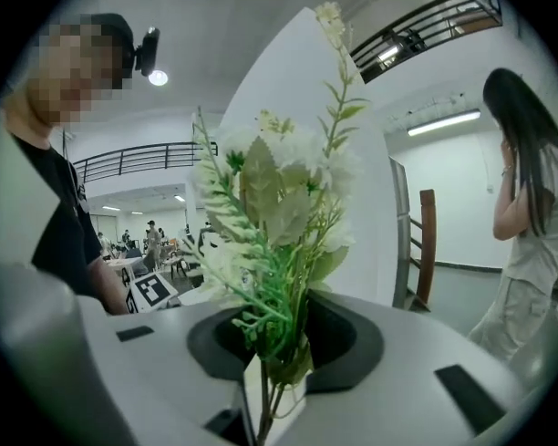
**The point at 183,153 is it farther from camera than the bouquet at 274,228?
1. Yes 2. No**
1

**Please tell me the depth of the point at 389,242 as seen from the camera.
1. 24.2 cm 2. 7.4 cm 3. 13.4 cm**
1

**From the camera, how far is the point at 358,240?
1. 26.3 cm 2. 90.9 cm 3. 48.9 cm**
1

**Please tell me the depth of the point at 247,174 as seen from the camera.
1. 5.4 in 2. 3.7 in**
2

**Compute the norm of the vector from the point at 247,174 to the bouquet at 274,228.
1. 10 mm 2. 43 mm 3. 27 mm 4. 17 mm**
2

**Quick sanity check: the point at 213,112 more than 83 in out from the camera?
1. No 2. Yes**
2

